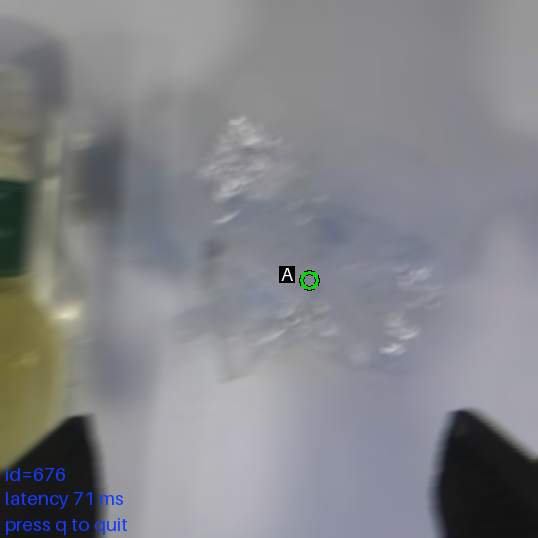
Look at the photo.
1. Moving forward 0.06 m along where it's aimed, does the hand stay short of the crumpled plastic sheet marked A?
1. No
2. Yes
2
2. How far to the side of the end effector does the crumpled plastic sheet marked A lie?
Right 0.016 m
